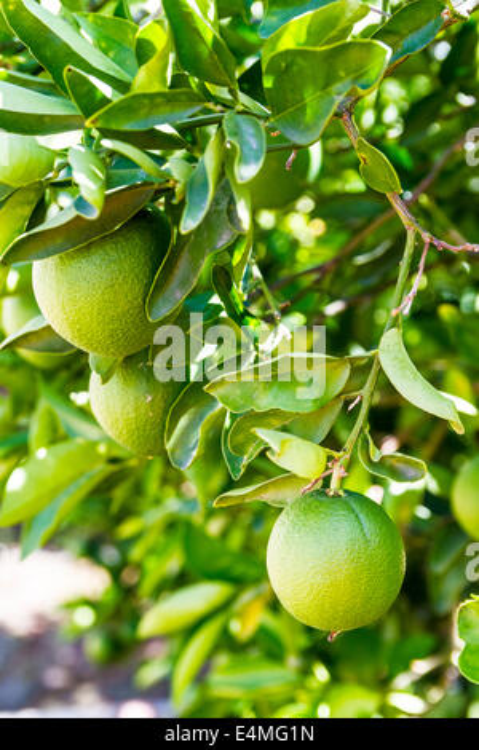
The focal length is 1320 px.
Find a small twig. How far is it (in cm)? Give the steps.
Pixel: (414, 286)
Endpoints: (395, 316), (430, 243)
Apparent size = sqrt((430 - 395)^2 + (316 - 243)^2) = 81 px
Real size ≈ 4.0 cm
Distance = focal length * real size / apparent size = 1320 * 4.0 / 81 = 65.2 cm
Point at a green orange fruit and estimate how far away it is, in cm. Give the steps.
Pixel: (104, 289)
Endpoints: (66, 339), (158, 219)
Apparent size = sqrt((158 - 66)^2 + (339 - 219)^2) = 151 px
Real size ≈ 7.2 cm
Distance = focal length * real size / apparent size = 1320 * 7.2 / 151 = 62.9 cm
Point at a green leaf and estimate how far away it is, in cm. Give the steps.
Pixel: (283, 383)
Endpoints: (208, 391), (348, 375)
Apparent size = sqrt((348 - 208)^2 + (391 - 375)^2) = 141 px
Real size ≈ 6.6 cm
Distance = focal length * real size / apparent size = 1320 * 6.6 / 141 = 61.8 cm
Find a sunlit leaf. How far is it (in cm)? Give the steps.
Pixel: (320, 83)
Endpoints: (272, 117), (383, 45)
Apparent size = sqrt((383 - 272)^2 + (117 - 45)^2) = 132 px
Real size ≈ 5.8 cm
Distance = focal length * real size / apparent size = 1320 * 5.8 / 132 = 58.0 cm
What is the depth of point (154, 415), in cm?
70.8
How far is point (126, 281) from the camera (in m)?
0.628
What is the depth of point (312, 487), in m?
0.635
